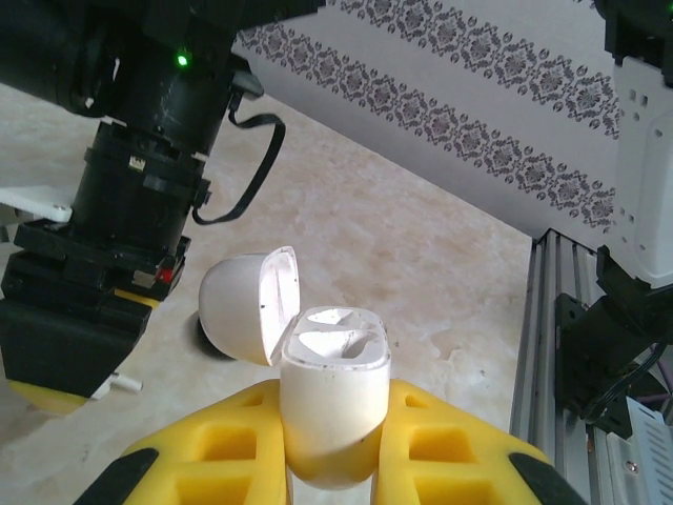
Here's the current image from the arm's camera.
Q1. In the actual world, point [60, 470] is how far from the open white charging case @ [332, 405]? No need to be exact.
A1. 23 cm

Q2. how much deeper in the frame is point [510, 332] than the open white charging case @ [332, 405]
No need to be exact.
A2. 38 cm

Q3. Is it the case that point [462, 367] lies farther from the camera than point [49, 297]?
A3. Yes

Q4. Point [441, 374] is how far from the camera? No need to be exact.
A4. 37 cm

